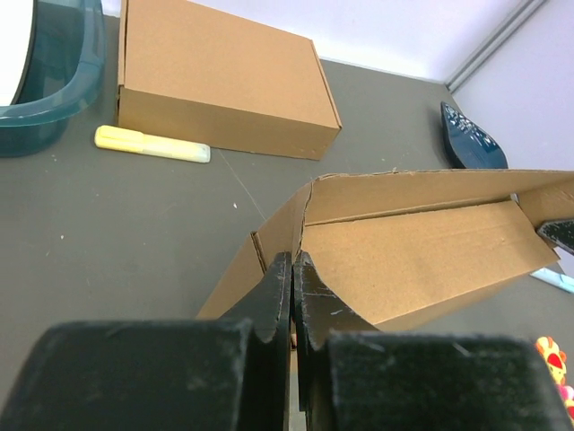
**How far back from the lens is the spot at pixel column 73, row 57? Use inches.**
14 in

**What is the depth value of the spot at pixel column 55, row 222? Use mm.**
307 mm

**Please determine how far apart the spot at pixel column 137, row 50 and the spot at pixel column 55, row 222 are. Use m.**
0.19 m

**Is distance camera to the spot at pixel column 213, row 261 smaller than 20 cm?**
no

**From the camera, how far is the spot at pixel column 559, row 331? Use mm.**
536 mm

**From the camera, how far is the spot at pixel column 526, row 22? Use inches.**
28 in

